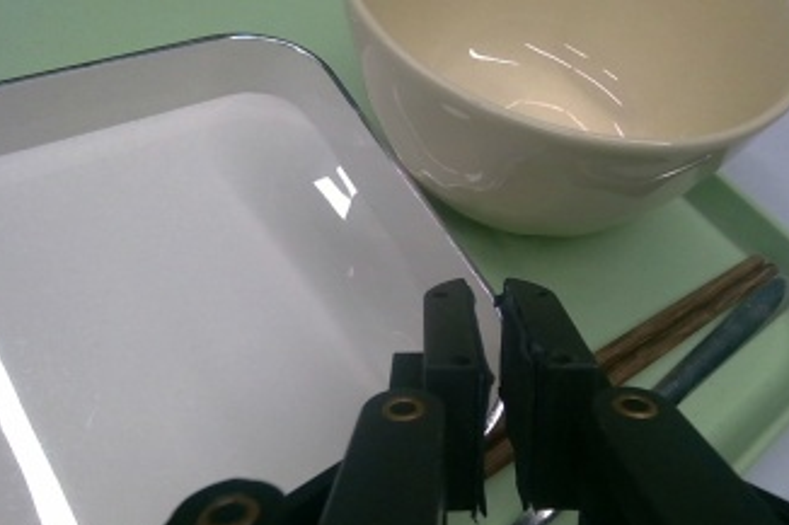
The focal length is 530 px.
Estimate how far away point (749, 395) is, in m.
0.153
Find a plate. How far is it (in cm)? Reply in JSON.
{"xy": [192, 247], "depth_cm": 15.1}
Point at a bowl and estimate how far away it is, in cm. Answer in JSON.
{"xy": [562, 107], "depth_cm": 19.7}
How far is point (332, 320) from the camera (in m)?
0.147
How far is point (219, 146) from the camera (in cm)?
17.1
